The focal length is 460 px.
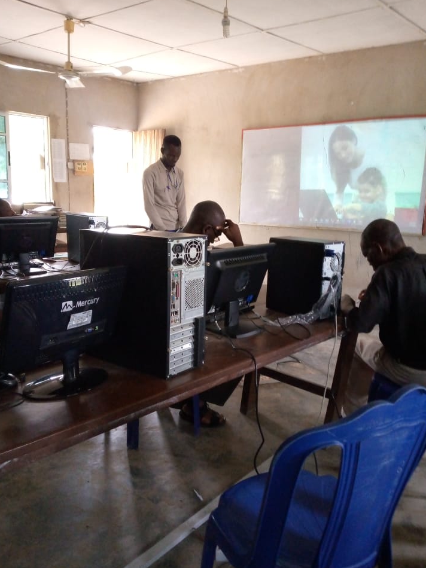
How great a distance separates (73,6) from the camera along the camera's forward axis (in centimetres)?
348

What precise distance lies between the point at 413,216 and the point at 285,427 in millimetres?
2489

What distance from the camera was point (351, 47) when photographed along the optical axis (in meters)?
4.25

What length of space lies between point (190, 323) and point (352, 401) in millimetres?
1505

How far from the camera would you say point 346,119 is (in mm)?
4424

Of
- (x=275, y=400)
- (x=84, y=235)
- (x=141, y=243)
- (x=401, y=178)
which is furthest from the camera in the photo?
(x=401, y=178)

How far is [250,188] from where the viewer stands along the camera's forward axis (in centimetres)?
523

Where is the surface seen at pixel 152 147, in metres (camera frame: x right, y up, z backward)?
(-0.80, 1.81, -6.12)

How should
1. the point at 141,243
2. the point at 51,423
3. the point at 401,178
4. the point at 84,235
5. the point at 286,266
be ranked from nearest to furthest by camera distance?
the point at 51,423 < the point at 141,243 < the point at 84,235 < the point at 286,266 < the point at 401,178

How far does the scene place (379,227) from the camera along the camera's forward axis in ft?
6.85

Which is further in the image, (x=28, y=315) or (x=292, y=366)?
(x=292, y=366)

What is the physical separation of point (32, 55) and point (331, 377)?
449 centimetres

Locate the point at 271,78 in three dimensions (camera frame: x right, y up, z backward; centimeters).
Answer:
(63, 219, -491)

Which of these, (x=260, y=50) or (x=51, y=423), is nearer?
(x=51, y=423)

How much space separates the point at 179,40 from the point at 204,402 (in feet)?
10.9

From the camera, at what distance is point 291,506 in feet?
4.20

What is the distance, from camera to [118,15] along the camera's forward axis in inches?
143

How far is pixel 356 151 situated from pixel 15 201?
3.67 metres

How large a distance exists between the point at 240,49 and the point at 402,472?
14.3 feet

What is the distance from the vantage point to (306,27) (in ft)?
12.4

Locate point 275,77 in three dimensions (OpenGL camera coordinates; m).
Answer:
(0.66, 2.19, -4.88)

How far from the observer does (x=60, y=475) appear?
2.14m
